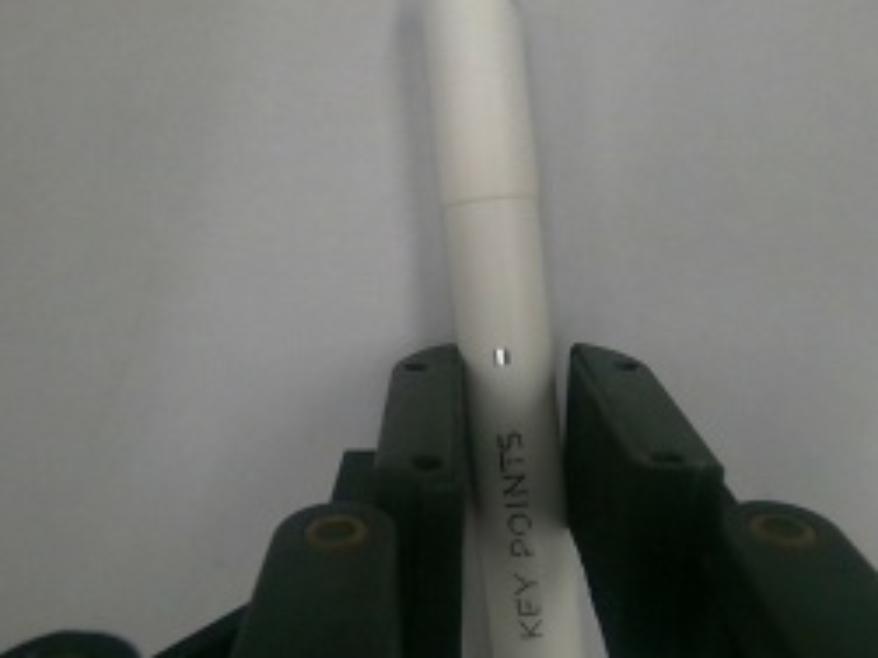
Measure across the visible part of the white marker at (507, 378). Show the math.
Physical size: about 1.0 cm
Edge pixels: (465, 383), (552, 374)
Apparent size = sqrt((552 - 465)^2 + (383 - 374)^2) = 87 px
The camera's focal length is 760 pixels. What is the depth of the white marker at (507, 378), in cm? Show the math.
Distance = focal length * physical size / apparent size = 760 * 1.0 / 87 = 8.7 cm
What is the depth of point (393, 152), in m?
0.10
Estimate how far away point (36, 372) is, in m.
0.10
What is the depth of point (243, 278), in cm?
10.6
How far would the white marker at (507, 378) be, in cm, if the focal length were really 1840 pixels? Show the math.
Distance = focal length * physical size / apparent size = 1840 * 1.0 / 87 = 21.1 cm
